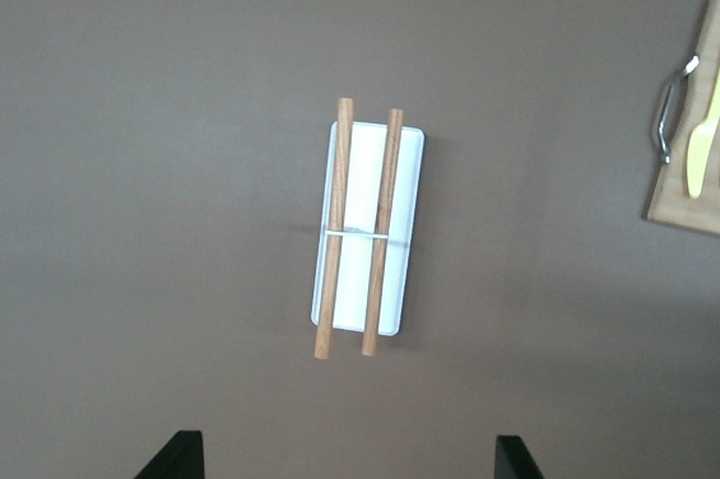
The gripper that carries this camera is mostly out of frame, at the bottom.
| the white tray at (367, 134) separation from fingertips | 43 cm. |
